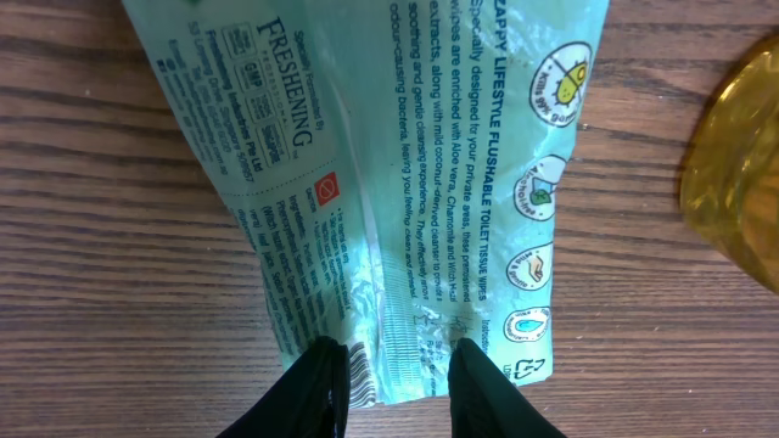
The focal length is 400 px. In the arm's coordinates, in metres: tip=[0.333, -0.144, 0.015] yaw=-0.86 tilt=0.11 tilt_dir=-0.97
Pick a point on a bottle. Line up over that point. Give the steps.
Bottle: pixel (728, 190)
Spot straight below the gripper: (383, 330)
Error right in the image ≈ 0.086 m
Error up in the image ≈ 0.037 m
Image right, in the arm's axes = (cos(yaw), sin(yaw)) = (cos(-0.86), sin(-0.86)) = (0.652, -0.758)
Image up, in the arm's axes = (-sin(yaw), cos(yaw)) = (0.758, 0.652)
Move = error right · image right + error up · image up = 0.086 · (0.652, -0.758) + 0.037 · (0.758, 0.652) = (0.084, -0.041) m
Target = tip + move = (0.333, -0.144) + (0.084, -0.041) = (0.417, -0.185) m
Length of the move = √(0.084² + (-0.041)²) = 0.093 m
Already lined up (within 0.02 m)? 0.093 ≥ 0.02, so no
